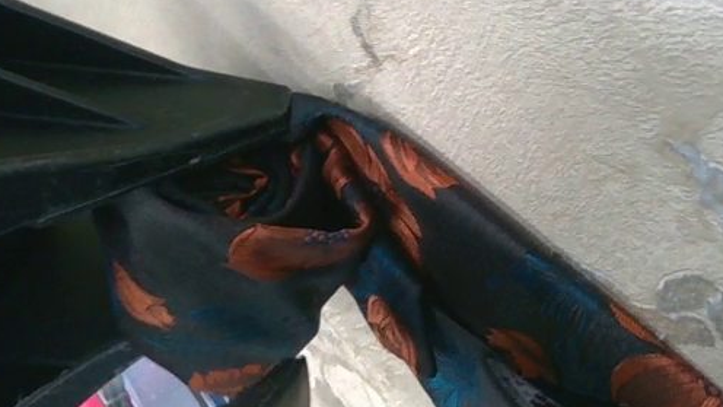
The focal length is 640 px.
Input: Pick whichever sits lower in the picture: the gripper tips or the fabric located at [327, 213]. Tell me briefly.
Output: The gripper tips are lower in the picture.
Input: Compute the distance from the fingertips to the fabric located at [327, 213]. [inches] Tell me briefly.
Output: Close to 1.5 inches.
